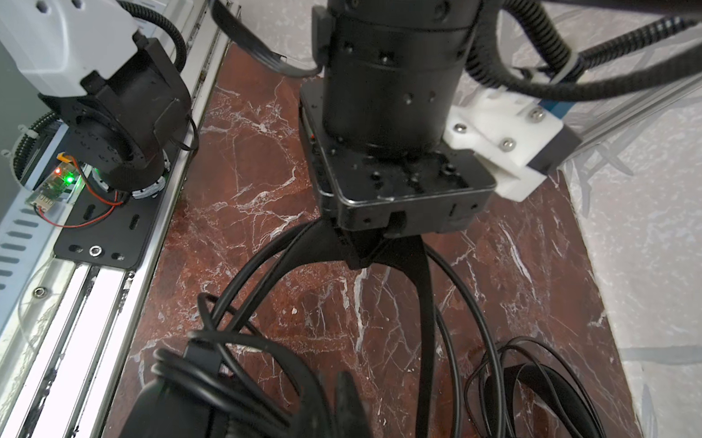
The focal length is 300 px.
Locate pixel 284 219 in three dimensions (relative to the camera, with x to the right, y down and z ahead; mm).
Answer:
(-86, 1, 375)

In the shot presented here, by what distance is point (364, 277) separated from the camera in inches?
15.53

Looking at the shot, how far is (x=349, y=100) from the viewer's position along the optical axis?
11.8cm

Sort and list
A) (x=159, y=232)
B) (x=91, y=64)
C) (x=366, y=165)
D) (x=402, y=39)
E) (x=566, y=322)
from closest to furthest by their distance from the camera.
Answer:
(x=402, y=39) < (x=366, y=165) < (x=91, y=64) < (x=159, y=232) < (x=566, y=322)

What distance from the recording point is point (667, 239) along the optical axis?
55.8 cm

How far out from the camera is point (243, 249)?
0.34m

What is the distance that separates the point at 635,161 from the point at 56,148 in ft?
2.96

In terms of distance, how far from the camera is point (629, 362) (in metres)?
0.56

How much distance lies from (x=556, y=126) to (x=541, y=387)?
39.3 cm

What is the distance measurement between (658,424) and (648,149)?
43.2 centimetres

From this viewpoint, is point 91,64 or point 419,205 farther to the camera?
point 91,64

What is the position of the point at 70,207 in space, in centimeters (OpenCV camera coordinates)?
(-27.6, -1.1, 27.5)

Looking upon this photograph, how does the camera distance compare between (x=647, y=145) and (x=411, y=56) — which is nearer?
(x=411, y=56)

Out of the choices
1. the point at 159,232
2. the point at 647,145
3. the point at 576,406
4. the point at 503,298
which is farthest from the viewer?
the point at 647,145

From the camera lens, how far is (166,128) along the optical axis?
225 millimetres

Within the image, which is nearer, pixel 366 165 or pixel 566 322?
pixel 366 165

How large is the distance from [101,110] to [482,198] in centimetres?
22.7

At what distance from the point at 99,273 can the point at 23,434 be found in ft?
0.40

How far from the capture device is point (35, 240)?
0.842ft

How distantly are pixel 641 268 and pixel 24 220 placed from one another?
0.88 metres

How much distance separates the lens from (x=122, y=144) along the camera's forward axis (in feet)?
0.67

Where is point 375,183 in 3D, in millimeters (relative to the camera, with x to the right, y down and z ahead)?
(8, -13, 117)

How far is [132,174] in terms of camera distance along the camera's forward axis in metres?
0.27
